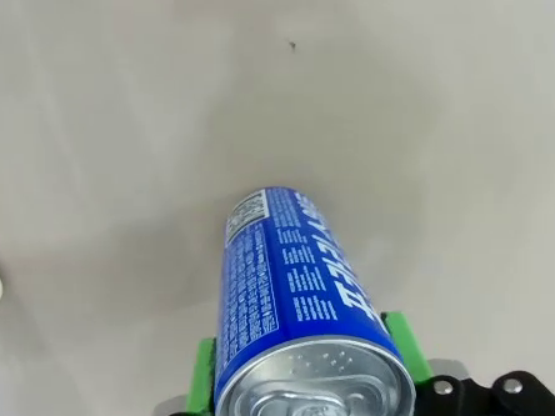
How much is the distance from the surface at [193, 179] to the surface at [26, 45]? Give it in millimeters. The distance is about 109 mm.
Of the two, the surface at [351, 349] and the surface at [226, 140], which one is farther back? Probably the surface at [226, 140].
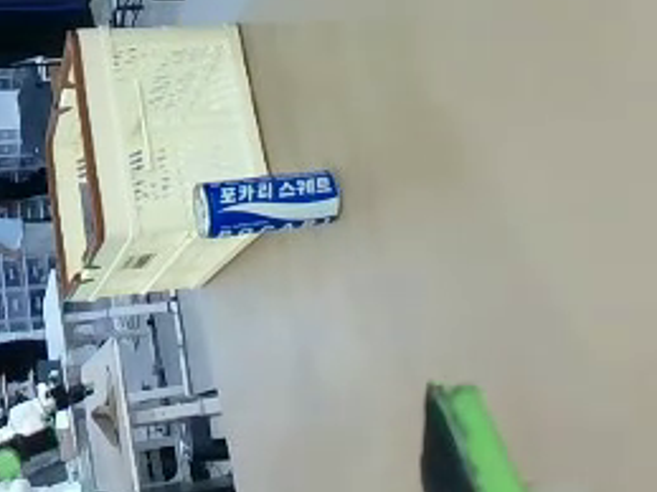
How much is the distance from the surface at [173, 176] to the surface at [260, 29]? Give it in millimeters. The distance is about 195 mm.
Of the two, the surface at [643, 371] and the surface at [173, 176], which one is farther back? Probably the surface at [173, 176].
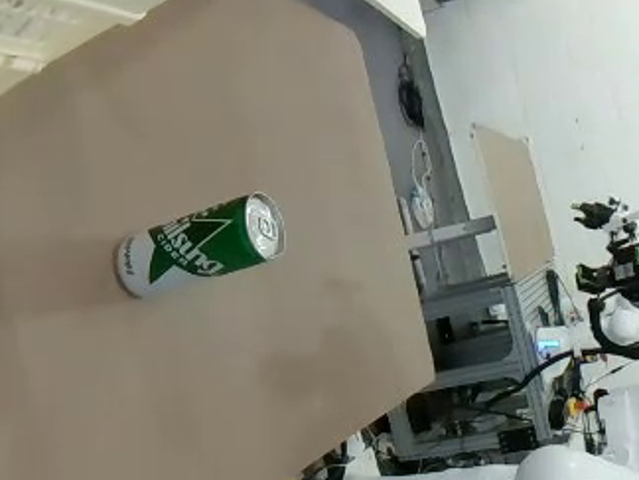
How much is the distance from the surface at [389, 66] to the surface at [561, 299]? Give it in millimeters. The distance is about 1838 mm.
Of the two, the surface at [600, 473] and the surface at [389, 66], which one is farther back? Probably the surface at [389, 66].
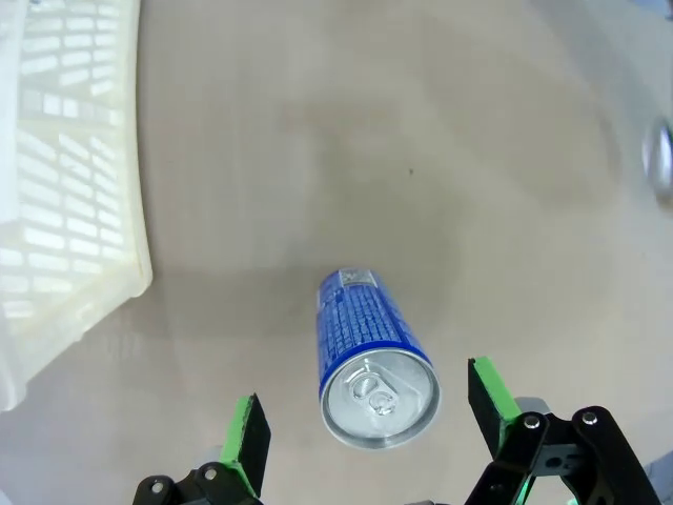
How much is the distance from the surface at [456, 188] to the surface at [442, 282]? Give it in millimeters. The distance is about 71 mm.
